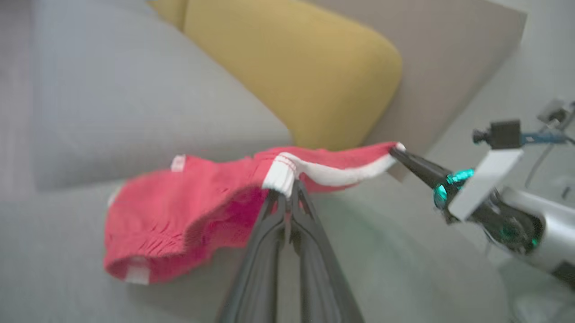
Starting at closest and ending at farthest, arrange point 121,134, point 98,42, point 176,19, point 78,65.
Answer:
1. point 121,134
2. point 78,65
3. point 98,42
4. point 176,19

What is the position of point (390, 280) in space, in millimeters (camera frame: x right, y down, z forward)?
(159, 170, 338)

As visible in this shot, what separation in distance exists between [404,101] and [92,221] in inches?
35.19

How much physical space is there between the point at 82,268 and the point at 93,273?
1.1 centimetres

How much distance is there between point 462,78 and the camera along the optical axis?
659 mm

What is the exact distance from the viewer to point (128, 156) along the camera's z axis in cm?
38.7

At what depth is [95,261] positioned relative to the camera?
0.670 ft

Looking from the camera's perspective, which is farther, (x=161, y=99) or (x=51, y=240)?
(x=161, y=99)

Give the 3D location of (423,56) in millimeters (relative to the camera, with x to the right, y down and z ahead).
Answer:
(455, -389, 724)

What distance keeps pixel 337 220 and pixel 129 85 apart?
1.914 feet

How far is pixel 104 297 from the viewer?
0.18 m

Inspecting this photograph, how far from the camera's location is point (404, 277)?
0.35 metres

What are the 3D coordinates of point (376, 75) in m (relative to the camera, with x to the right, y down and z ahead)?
(0.269, -0.295, 0.662)

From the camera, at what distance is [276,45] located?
711mm

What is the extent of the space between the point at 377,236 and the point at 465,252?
281mm

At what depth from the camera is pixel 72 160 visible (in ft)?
1.11

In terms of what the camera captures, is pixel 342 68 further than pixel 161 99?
Yes

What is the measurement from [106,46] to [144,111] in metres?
0.43

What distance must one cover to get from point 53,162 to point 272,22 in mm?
710

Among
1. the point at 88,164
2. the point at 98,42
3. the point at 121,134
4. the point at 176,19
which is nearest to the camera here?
the point at 88,164

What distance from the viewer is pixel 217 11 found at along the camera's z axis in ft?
2.93

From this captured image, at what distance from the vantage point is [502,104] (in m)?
0.74

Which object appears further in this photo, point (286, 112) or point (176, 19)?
point (176, 19)
